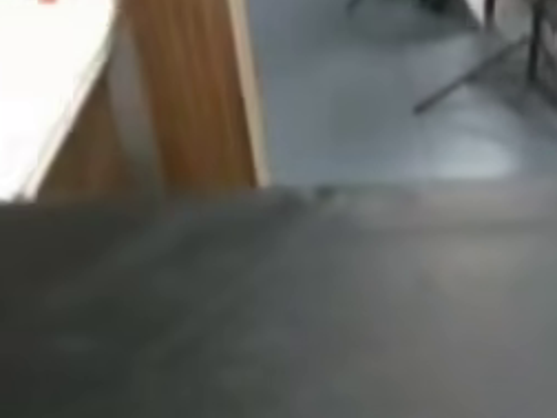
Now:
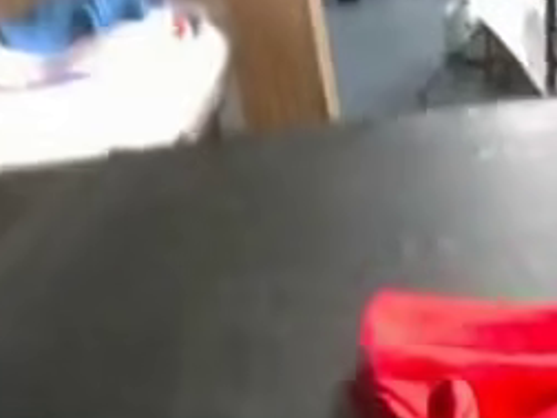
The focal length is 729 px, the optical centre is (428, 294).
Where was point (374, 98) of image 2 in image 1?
[299, 8]
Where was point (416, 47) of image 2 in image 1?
out of view
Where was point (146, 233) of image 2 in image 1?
out of view
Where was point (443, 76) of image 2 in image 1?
out of view
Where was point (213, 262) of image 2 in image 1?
out of view
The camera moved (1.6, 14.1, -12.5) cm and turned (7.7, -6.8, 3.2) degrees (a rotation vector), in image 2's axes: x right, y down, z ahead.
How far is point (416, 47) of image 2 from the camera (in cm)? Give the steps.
Same point in image 1: out of view, so can't triangulate
Depth ≈ 411.7 cm
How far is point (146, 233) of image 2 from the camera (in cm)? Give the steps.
Same point in image 1: out of view, so can't triangulate
Depth ≈ 43.5 cm
